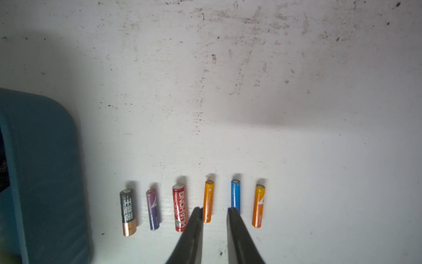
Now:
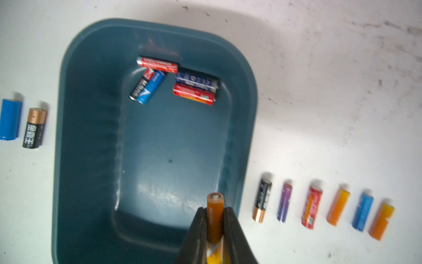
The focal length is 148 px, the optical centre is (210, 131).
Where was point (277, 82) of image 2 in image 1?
[110, 86]
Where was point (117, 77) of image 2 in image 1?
out of view
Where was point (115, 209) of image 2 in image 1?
out of view
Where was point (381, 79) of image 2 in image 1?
[213, 53]
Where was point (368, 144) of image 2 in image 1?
[222, 126]
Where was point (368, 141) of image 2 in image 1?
[221, 122]
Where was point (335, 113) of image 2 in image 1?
[179, 102]
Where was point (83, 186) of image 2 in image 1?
out of view
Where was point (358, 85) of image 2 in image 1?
[192, 66]
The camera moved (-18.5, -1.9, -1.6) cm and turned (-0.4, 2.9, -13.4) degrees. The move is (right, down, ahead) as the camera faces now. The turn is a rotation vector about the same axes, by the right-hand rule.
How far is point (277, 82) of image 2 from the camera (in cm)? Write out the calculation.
Match in image 1: (110, 86)
Lens distortion: small
Corrected for the turn = (110, 86) rotated by (0.4, -2.9, 13.4) degrees = (112, 60)
Shift in x = 112 - 277 = -165 px
Pixels from centre = 112 - 210 = -98 px
Depth = (focal length · move right - pixels from centre · move ahead) / shift = (148 · (-18.5) - (-98) · (-1.6)) / (-165) = (-2738 - 156.8) / (-165) = -2894.8 / (-165) = 17.5 cm
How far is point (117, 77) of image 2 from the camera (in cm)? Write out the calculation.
Match in image 1: out of view, so can't triangulate
Depth by eye ≈ 17.0 cm
